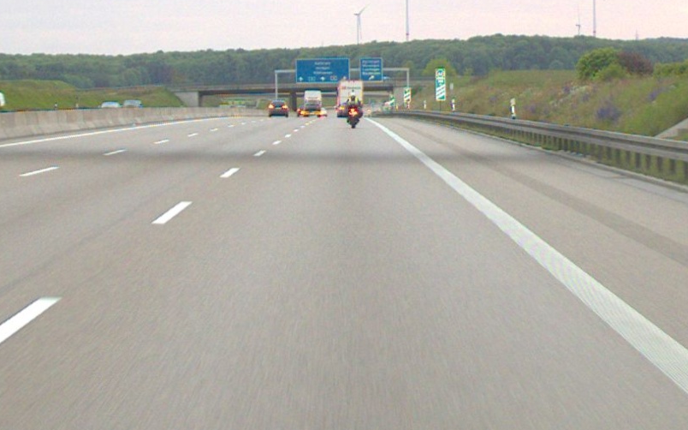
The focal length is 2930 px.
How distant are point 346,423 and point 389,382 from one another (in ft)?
5.37

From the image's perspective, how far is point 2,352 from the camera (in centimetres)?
1651

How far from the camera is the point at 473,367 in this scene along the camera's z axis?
52.5 ft

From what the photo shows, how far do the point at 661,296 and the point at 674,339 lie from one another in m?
3.63

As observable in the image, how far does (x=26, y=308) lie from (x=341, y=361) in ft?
13.1

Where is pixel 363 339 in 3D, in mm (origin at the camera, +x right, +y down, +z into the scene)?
(114, 744, 17690)

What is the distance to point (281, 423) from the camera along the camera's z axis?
1338cm

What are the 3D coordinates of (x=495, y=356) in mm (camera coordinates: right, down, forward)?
(862, 797, 16633)

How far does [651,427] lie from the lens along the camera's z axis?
43.6ft

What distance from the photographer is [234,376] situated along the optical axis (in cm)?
1544

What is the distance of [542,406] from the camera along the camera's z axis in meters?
14.1

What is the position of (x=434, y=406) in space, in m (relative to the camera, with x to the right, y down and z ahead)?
(0.43, 0.91, 14.02)

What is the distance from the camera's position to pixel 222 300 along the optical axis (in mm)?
20822

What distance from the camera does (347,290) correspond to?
21.9m

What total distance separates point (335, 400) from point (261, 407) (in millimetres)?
475

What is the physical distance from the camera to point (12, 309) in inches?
777

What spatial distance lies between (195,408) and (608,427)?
1962 millimetres
